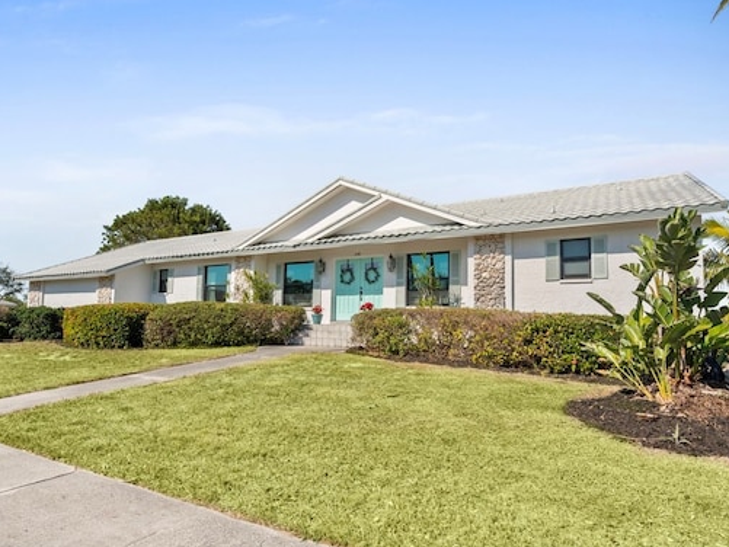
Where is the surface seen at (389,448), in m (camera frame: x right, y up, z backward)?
(0.25, -1.80, -5.09)

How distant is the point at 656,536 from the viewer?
3.33m

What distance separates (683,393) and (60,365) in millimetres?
12587

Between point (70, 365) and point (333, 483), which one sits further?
point (70, 365)

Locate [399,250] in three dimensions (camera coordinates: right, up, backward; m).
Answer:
(1.23, 0.82, -17.65)

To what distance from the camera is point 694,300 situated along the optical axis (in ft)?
22.7

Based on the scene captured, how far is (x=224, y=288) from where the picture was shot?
21835mm

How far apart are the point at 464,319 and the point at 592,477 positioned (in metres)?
7.24

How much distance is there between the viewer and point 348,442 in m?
5.29

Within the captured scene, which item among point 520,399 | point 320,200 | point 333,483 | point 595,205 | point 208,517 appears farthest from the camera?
point 320,200

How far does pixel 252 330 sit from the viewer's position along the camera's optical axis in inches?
598

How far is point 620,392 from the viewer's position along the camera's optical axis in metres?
7.46

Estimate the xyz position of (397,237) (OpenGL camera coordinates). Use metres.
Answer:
(1.09, 1.19, -16.32)

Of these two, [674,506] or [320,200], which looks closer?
[674,506]

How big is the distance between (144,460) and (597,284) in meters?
12.5

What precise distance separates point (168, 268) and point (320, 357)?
15.2m

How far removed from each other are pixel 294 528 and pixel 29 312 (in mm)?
22030

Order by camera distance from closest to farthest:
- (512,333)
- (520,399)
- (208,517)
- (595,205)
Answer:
1. (208,517)
2. (520,399)
3. (512,333)
4. (595,205)

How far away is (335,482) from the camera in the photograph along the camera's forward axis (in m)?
4.13

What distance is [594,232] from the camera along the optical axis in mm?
13921

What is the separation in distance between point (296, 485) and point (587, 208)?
1306 cm

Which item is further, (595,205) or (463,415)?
(595,205)

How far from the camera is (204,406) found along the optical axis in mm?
7044
